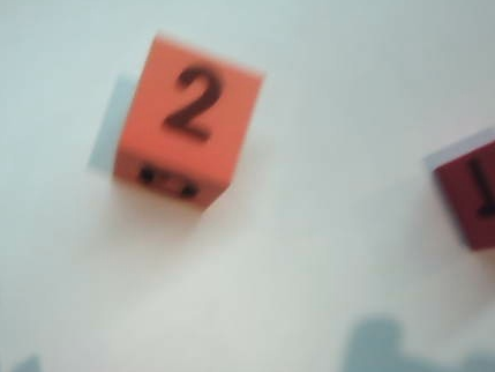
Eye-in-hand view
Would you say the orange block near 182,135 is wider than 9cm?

no

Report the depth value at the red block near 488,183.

26.0cm

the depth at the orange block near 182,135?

22.1cm

